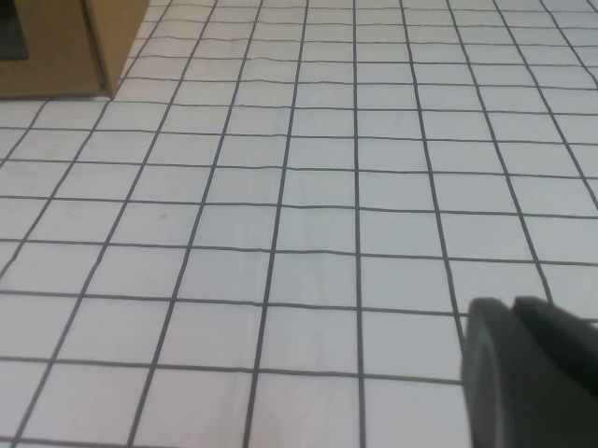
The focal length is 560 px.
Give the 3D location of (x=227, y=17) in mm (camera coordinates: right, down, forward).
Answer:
(-63, -210, 559)

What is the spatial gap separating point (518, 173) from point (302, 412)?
21.9 centimetres

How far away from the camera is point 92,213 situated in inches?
13.56

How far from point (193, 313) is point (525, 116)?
11.20 inches

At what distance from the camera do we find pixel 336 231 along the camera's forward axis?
327 millimetres

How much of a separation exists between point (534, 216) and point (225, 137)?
0.689 ft

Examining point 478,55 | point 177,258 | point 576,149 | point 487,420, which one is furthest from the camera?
point 478,55

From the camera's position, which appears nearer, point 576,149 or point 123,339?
point 123,339

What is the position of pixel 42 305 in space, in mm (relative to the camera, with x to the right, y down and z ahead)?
(-127, 39, 292)

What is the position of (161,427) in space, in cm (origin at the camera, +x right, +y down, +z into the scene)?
(-5.5, 8.4, 24.0)

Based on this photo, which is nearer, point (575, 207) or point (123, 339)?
point (123, 339)

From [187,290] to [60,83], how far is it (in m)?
0.232

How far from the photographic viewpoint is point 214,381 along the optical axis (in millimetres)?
256

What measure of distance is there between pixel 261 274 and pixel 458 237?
0.115 metres

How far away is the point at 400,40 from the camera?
51.2 centimetres

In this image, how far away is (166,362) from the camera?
26.4 cm

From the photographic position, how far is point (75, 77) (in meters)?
0.430

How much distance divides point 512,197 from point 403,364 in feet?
0.479

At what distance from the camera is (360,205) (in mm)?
344

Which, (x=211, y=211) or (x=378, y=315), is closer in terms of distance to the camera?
(x=378, y=315)

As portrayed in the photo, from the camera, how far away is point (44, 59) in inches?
16.46

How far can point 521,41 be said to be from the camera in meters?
0.507

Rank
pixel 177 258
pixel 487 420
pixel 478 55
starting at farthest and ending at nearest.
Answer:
pixel 478 55 > pixel 177 258 > pixel 487 420
